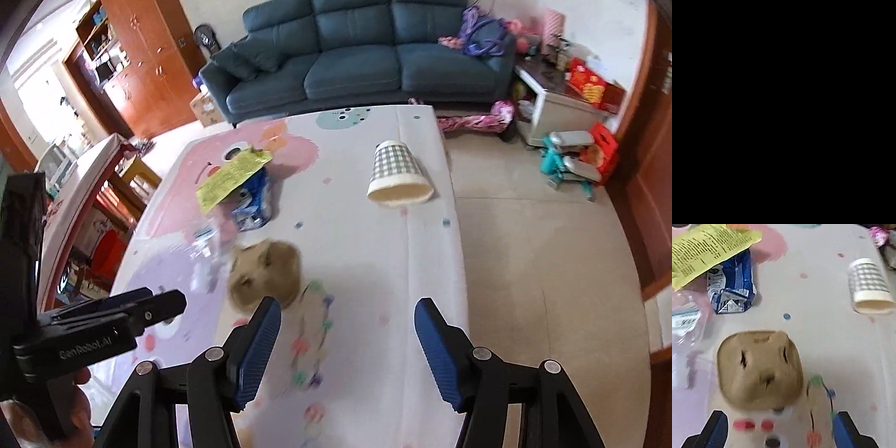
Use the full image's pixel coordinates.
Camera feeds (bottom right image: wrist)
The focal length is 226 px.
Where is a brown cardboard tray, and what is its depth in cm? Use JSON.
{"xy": [759, 375], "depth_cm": 23.9}
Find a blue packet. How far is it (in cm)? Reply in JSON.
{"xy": [733, 282], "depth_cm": 29.9}
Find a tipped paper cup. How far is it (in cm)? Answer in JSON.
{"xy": [869, 287], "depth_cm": 33.3}
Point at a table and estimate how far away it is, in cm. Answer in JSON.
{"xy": [864, 358], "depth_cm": 33.3}
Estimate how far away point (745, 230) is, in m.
0.304
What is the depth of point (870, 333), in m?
0.355
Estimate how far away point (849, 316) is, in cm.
35.6
